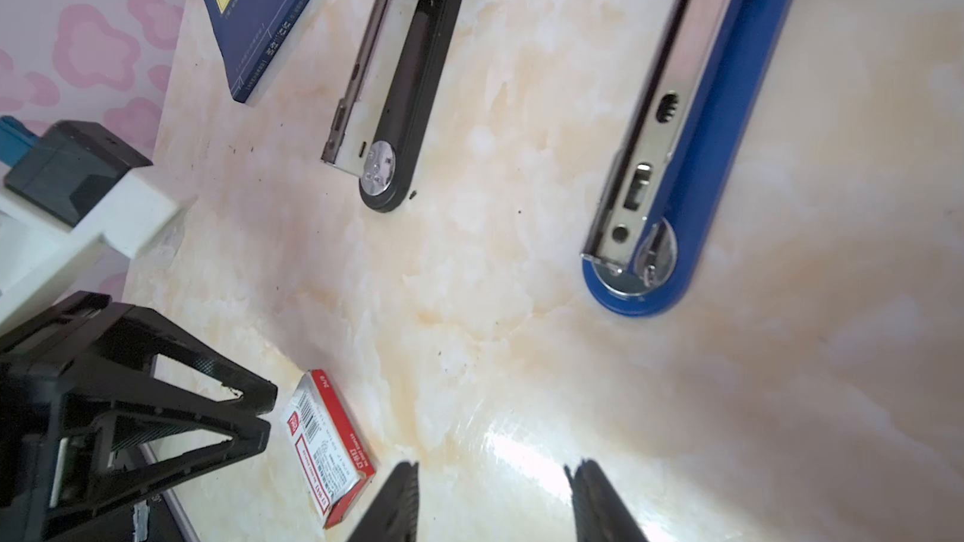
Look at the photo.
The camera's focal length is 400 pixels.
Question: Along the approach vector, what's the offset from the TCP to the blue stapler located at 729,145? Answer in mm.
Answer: Around 66 mm.

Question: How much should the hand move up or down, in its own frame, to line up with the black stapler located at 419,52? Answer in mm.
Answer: 83 mm up.

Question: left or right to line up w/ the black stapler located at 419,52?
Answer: Left.

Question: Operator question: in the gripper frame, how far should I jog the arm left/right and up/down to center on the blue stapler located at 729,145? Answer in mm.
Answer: 77 mm right, 60 mm up.

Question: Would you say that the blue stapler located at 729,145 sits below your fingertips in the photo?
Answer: No.

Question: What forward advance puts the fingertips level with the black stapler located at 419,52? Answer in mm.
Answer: Around 172 mm.

